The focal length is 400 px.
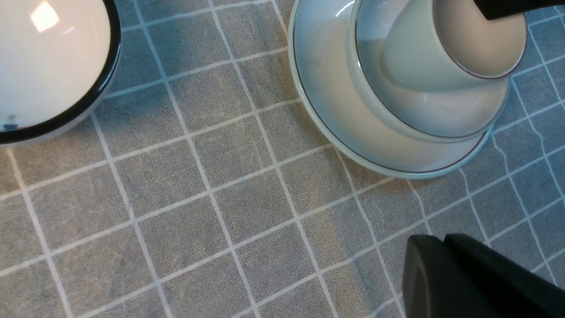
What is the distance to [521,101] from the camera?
35.9cm

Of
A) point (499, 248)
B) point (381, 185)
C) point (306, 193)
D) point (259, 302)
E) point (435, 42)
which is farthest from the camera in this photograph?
point (499, 248)

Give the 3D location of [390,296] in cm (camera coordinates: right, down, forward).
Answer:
(7.6, 9.4, 28.3)

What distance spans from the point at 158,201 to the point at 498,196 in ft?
0.881

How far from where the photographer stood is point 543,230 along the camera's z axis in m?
0.341

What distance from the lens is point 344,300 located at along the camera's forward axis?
0.272 m

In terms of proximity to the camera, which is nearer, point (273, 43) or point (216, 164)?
point (216, 164)

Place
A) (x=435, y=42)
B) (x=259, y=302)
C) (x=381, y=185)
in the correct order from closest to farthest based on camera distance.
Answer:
(x=435, y=42) → (x=259, y=302) → (x=381, y=185)

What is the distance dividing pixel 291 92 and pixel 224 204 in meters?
0.094

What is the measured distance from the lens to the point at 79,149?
0.236 m

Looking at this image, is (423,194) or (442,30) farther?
(423,194)

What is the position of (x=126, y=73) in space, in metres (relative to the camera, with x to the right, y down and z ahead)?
(-0.099, -0.057, 0.252)

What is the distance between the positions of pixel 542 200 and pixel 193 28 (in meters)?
0.320

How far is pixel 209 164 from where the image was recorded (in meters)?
0.259

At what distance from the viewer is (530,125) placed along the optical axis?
0.357 metres

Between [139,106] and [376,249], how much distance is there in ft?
0.616

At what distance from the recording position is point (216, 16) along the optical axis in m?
0.278

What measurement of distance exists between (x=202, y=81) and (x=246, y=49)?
0.041m

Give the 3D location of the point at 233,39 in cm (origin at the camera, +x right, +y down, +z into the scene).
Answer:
(-3.5, -8.7, 27.9)

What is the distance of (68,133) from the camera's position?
235 millimetres

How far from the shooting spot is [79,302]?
222mm

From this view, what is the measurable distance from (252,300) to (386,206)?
11.8 cm

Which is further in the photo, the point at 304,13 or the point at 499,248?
the point at 499,248
